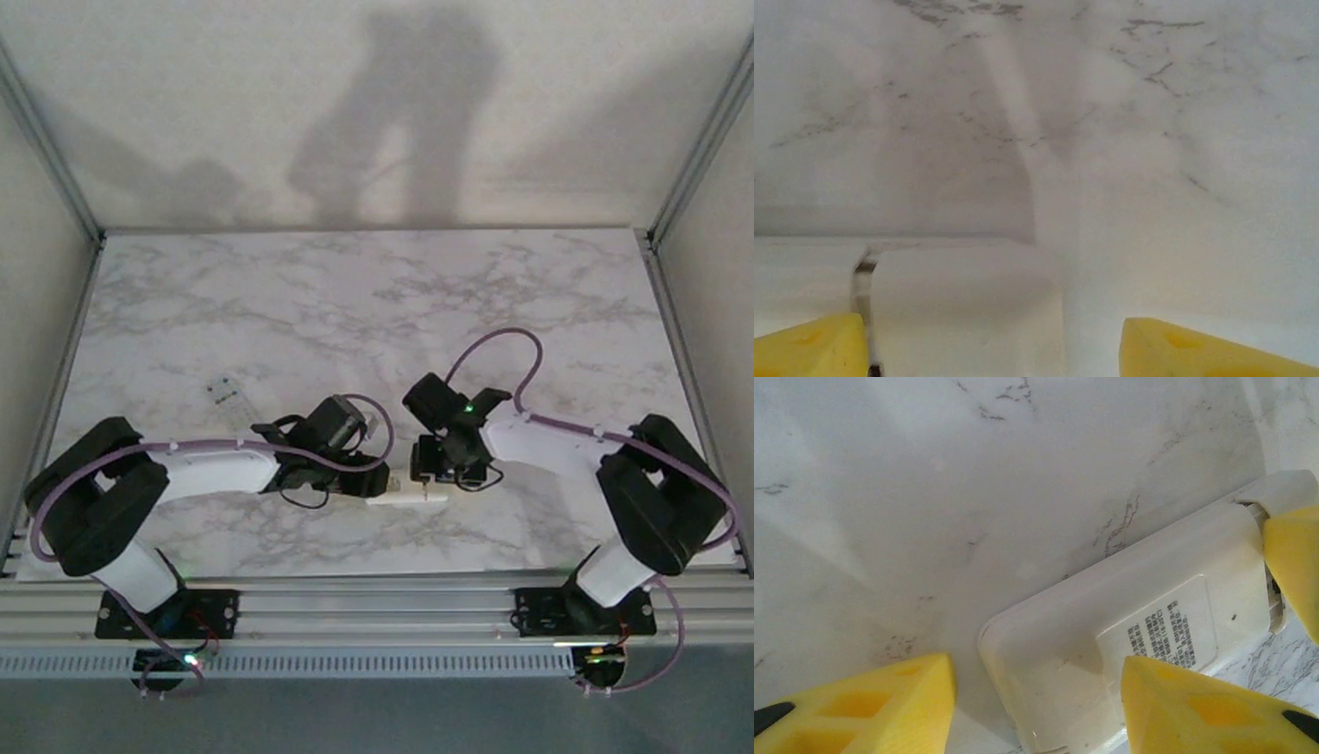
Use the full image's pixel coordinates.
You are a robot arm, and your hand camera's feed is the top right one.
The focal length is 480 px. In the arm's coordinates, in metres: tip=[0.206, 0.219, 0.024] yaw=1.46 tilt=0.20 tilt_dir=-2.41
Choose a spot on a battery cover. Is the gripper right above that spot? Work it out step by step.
Battery cover: pixel (954, 310)
Spot straight below the gripper: (993, 339)
Offset right in the picture ≈ -0.007 m
Offset up in the picture ≈ 0.007 m
Picture right, in the arm's axes = (cos(yaw), sin(yaw)) = (cos(1.46), sin(1.46)) = (0.111, 0.994)
Picture up, in the arm's axes = (-sin(yaw), cos(yaw)) = (-0.994, 0.111)
Move = offset right × picture right + offset up × picture up = -0.007 × (0.111, 0.994) + 0.007 × (-0.994, 0.111) = (-0.008, -0.006) m
Goal = tip + move = (0.206, 0.219) + (-0.008, -0.006) = (0.198, 0.213) m
Distance to move = √((-0.008)² + (-0.006)²) = 0.010 m
Lined up (within 0.02 m)? 0.010 < 0.02, so yes
